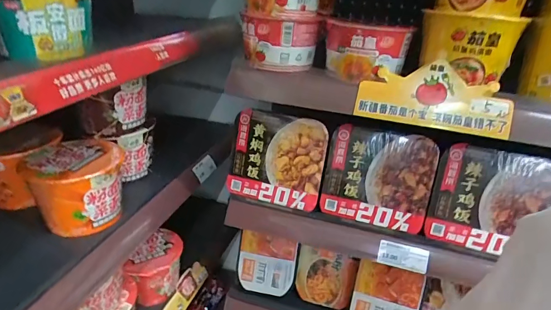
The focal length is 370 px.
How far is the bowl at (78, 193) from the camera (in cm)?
60.5
